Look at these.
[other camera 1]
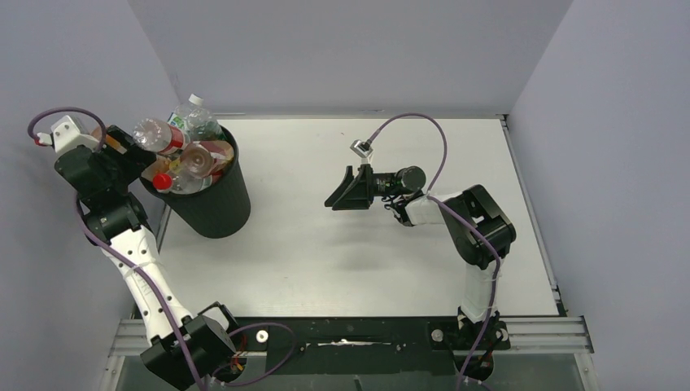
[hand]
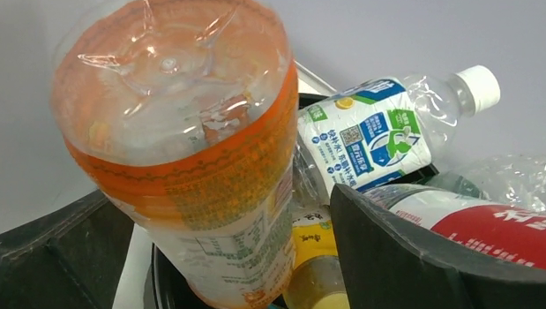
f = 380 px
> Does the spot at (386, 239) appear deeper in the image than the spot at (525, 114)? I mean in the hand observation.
No.
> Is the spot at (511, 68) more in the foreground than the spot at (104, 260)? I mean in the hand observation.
No.
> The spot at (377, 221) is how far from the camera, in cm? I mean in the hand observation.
About 10.2 centimeters.
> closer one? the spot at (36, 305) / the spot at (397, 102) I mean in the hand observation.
The spot at (36, 305).
